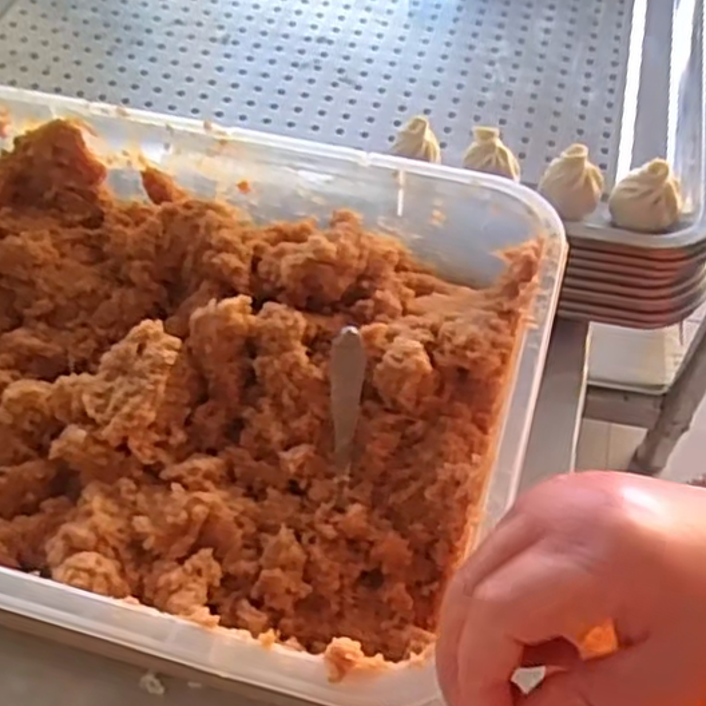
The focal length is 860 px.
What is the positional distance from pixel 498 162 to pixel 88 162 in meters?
0.239

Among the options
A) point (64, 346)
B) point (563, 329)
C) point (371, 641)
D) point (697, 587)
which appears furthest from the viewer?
point (563, 329)

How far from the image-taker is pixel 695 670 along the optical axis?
0.788 feet

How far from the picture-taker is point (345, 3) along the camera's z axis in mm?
685

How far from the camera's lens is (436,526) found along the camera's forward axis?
0.381m

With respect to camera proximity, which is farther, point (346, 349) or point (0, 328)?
point (0, 328)

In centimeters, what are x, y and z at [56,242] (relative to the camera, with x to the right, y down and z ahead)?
(-16.9, -6.2, 49.8)

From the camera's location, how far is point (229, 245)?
45.3 cm

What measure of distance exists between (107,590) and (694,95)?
1.607 feet

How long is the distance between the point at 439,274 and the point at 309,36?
0.268 meters

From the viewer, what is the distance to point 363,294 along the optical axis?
1.472 ft

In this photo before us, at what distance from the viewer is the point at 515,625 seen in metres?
0.233

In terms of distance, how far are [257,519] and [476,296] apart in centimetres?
15.8

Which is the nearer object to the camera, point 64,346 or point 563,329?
point 64,346

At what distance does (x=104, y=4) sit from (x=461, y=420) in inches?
19.14

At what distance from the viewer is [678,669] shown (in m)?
0.240

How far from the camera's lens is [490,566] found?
0.252 meters

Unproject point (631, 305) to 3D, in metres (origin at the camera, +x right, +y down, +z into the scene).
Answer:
(0.168, -0.028, 0.515)

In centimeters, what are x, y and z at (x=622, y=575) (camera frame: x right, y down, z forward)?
(7.4, 6.1, 23.1)

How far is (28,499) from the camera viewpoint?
1.376ft

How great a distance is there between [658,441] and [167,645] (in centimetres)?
109.6

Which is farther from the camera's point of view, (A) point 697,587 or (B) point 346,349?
(B) point 346,349

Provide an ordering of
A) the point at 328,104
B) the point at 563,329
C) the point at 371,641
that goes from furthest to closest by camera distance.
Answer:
1. the point at 328,104
2. the point at 563,329
3. the point at 371,641
